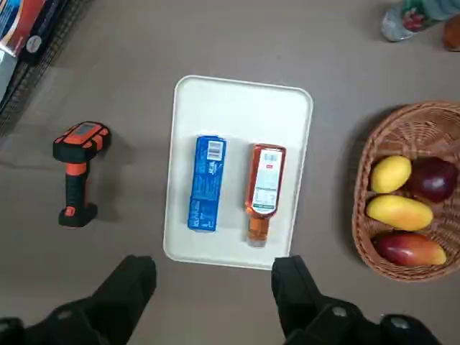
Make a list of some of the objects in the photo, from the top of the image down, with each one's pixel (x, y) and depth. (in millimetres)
clear plastic bottle: [407, 18]; 449 mm
black mesh basket: [25, 77]; 527 mm
white tray: [244, 113]; 543 mm
brown wicker basket: [432, 129]; 542 mm
orange black power drill: [85, 140]; 483 mm
blue box: [210, 151]; 500 mm
yellow mango: [391, 173]; 515 mm
orange bottle: [264, 188]; 508 mm
yellow mango: [398, 212]; 528 mm
red mango: [407, 249]; 537 mm

